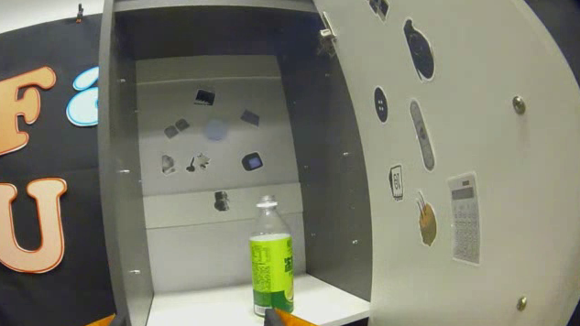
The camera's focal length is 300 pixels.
camera depth of point (226, 229):
0.601 m
point (412, 181) vs point (277, 92) farther:
point (277, 92)
camera-to-point (157, 16) distance:
0.400 m
point (97, 264) observed depth:
0.598 m
lens-to-point (313, 18) distance:
0.492 m
